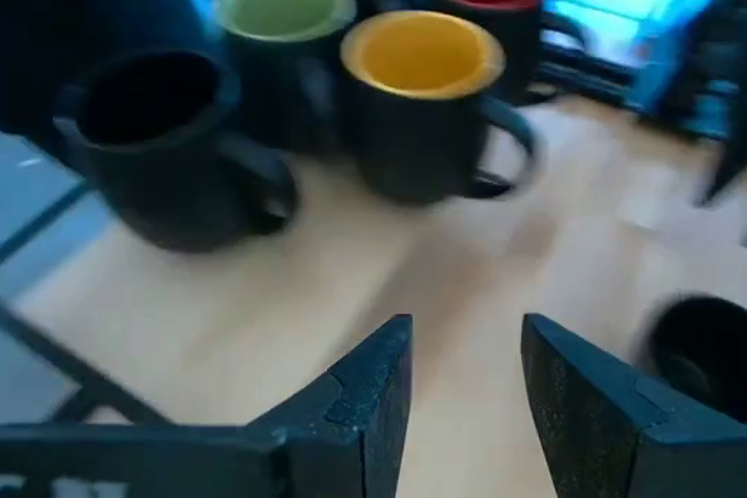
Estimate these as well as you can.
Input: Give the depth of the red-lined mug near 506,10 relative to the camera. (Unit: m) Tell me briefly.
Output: The red-lined mug near 506,10 appears at a camera distance of 0.310 m.
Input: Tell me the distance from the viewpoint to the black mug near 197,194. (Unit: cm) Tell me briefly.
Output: The black mug near 197,194 has a depth from the camera of 25.5 cm.
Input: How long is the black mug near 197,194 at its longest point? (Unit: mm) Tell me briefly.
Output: The true length of the black mug near 197,194, not its pixel size, is 121 mm.
